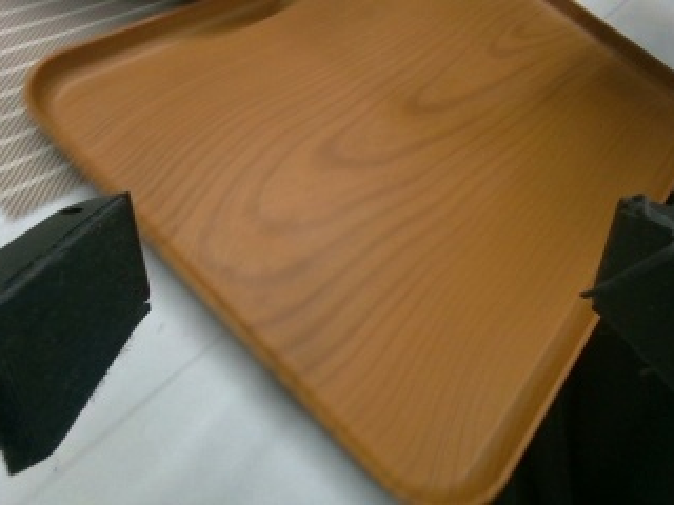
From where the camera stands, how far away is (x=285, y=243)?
7.97 inches

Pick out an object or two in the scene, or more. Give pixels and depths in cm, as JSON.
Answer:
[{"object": "tray", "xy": [367, 158], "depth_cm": 23.9}]

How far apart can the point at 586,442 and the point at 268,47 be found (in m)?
0.257

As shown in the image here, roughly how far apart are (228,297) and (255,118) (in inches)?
3.92

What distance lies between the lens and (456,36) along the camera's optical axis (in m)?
0.314

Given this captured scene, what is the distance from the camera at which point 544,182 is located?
26.5 cm

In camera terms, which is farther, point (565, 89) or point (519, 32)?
point (519, 32)

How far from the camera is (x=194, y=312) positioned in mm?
180

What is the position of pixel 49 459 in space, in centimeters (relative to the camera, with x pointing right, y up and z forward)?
(-9.1, -6.6, 14.4)

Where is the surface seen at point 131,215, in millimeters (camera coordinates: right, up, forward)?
(-37, 7, 83)

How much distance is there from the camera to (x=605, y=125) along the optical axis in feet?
1.011

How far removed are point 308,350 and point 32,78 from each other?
17.1 cm

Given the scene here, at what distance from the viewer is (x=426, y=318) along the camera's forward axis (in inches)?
7.92

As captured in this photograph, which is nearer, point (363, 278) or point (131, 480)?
point (131, 480)

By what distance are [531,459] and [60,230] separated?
0.184 meters

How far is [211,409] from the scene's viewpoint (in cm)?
16.4

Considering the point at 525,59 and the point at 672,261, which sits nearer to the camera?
the point at 672,261

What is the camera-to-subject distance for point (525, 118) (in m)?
0.289
